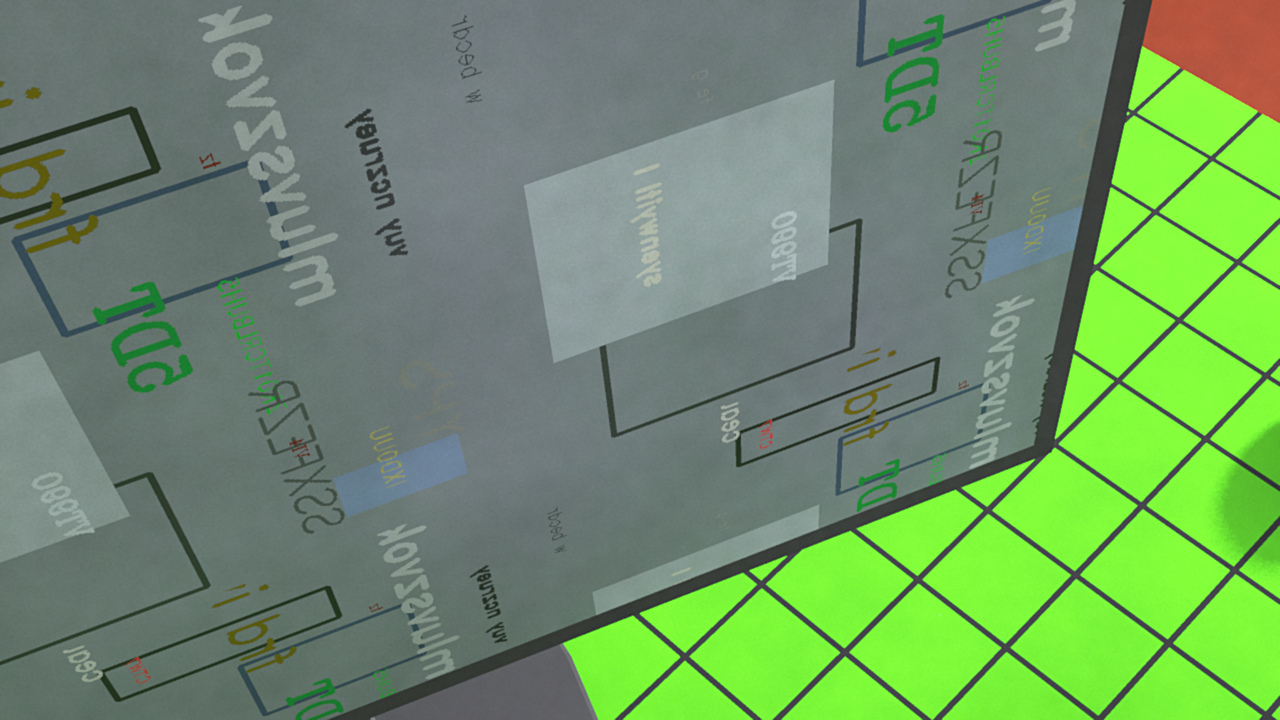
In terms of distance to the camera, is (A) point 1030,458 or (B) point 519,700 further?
(B) point 519,700

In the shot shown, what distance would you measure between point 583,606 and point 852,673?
197 mm

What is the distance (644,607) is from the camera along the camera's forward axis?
0.613 metres

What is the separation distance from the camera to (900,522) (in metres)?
0.795

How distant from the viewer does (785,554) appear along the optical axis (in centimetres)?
62.4

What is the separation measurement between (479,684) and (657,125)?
1.234 feet

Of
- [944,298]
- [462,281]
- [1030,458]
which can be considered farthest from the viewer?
[1030,458]

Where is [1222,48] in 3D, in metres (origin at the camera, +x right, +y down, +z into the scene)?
(0.706, -0.377, 2.194)

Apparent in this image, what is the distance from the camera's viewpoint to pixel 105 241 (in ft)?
1.289

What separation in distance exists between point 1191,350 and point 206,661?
0.499 m

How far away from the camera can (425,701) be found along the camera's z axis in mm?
747

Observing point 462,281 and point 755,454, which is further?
point 755,454

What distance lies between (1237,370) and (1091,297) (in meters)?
0.075

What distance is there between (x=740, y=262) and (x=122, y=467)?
0.169 m

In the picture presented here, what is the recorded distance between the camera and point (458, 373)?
47.6 cm

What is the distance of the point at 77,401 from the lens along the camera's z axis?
0.428 m

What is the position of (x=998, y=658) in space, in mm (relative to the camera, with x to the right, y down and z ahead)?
(149, 124, 753)

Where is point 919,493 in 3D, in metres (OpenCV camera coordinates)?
(0.097, 0.046, 0.628)

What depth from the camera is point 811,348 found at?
0.532 m

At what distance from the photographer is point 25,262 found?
1.275 ft

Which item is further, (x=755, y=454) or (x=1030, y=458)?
(x=1030, y=458)

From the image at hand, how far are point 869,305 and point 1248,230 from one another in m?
0.423

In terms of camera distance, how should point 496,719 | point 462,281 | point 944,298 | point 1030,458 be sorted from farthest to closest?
point 496,719, point 1030,458, point 944,298, point 462,281
